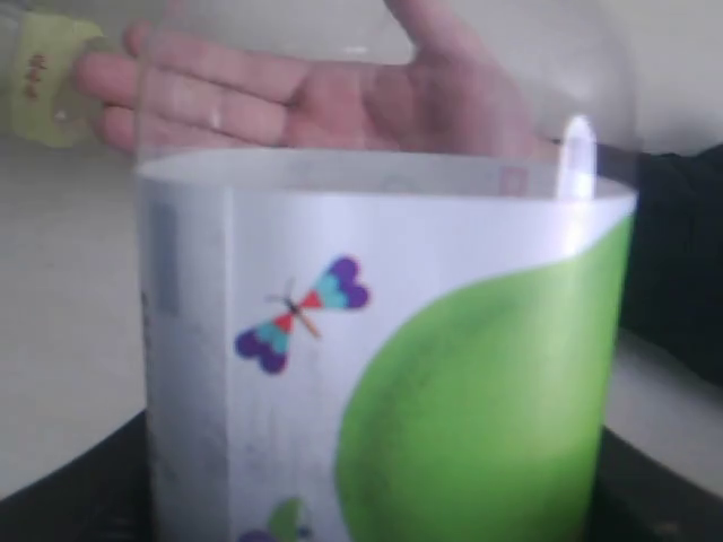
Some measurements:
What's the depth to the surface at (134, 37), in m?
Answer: 0.205 metres
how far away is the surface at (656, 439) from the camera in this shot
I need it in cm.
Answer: 32.5 centimetres
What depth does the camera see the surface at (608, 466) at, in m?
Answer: 0.071 metres
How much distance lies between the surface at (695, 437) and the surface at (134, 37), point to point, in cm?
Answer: 35.5 centimetres
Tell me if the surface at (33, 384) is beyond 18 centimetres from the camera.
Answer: yes
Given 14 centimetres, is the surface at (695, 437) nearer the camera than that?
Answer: no
